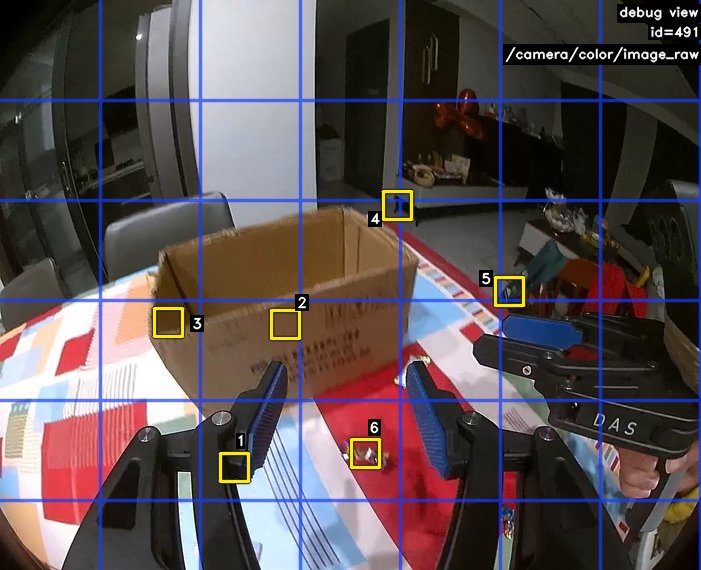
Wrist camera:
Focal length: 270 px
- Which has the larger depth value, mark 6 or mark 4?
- Mark 4
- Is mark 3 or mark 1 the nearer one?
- Mark 1
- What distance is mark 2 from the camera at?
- 199 mm
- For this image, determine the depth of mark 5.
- 594 mm
